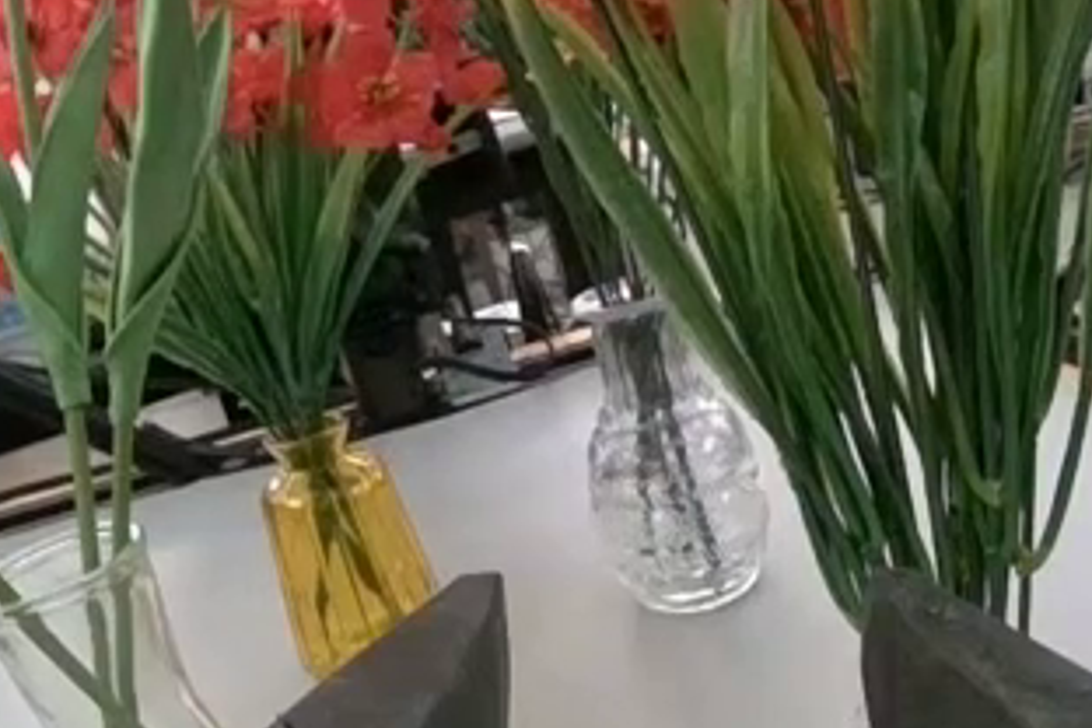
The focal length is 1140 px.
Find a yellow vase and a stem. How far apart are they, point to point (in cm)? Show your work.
Yellow vase: pixel (341, 533), depth ≈ 47.2 cm
Stem: pixel (78, 677), depth ≈ 27.6 cm
Gap across the image ≈ 3.0 cm
Depth gap = 47.2 − 27.6 = 19.6 cm
Straight-line distance = √(gap across the image² + depth gap²) = √(3.0² + 19.6²) = 19.8 cm
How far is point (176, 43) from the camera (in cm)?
24.4
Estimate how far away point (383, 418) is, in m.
0.77
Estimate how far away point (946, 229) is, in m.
0.19
